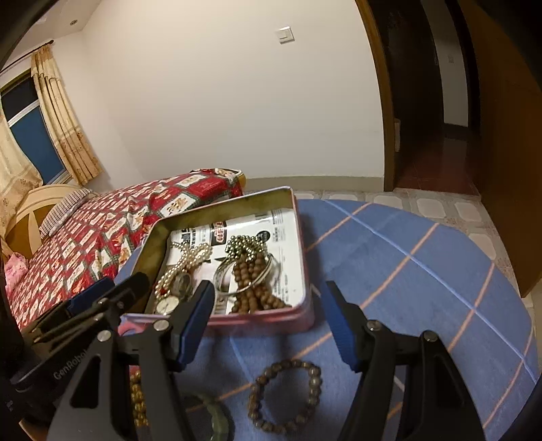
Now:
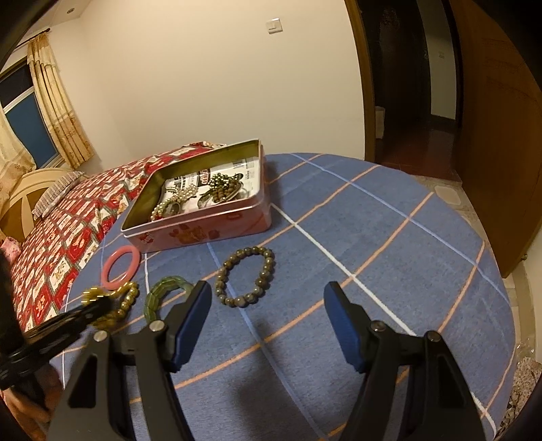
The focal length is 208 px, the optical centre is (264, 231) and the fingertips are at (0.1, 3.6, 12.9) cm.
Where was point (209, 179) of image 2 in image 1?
[225, 238]
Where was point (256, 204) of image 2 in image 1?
[299, 315]
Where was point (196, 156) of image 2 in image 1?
[207, 205]
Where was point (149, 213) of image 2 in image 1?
[154, 277]
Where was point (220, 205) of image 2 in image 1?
[249, 305]
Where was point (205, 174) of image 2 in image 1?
[220, 228]
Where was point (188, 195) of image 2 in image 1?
[199, 258]
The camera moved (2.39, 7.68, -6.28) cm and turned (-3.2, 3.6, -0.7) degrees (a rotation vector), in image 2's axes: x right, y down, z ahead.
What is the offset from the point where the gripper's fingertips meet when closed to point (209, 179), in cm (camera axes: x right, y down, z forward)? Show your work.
Same point in image 1: (225, 238)
Lens distortion: small
Without the rotation = (225, 238) rotated by (3.2, -3.6, 0.7) degrees = (211, 226)
Parallax in y = 226 − 179 = 47 px
Pixels from centre = 226 − 231 = -5 px
Depth = (focal length × move down − pixels from centre × move ahead) ÷ parallax = (208 × 7.68 − (-5) × (-6.28)) ÷ 47 = (1597.44 − 31.4) ÷ 47 = 1566.04 ÷ 47 = 33.3 cm
Right of the camera ≈ -9.3 cm
Down from the camera ≈ -8.7 cm
Offset = (right, down, depth) − fingertips = (-9.3, -8.7, 33.3) − (0.1, 3.6, 12.9) = (-9.4, -12.3, 20.4) cm
Would the fingertips close on that exact spot? no
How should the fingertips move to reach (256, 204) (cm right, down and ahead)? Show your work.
Same point in image 1: (299, 315)
Lens distortion: small
Without the rotation = (299, 315) rotated by (3.2, -3.6, 0.7) degrees = (284, 301)
Parallax in y = 301 − 204 = 97 px
Pixels from centre = 301 − 231 = 70 px
Depth = (focal length × move down − pixels from centre × move ahead) ÷ parallax = (208 × 7.68 − 70 × (-6.28)) ÷ 97 = (1597.44 − (-439.6)) ÷ 97 = 2037.04 ÷ 97 = 21.0 cm
Right of the camera = (x − centre x) × depth ÷ focal length = (256 − 264) × 21.0 ÷ 208 = -0.8 cm
Down from the camera = (y − centre y) × depth ÷ focal length = (204 − 231) × 21.0 ÷ 208 = -2.7 cm
Offset = (right, down, depth) − fingertips = (-0.8, -2.7, 21.0) − (0.1, 3.6, 12.9) = (-0.9, -6.3, 8.1) cm
Would the fingertips close on that exact spot? no
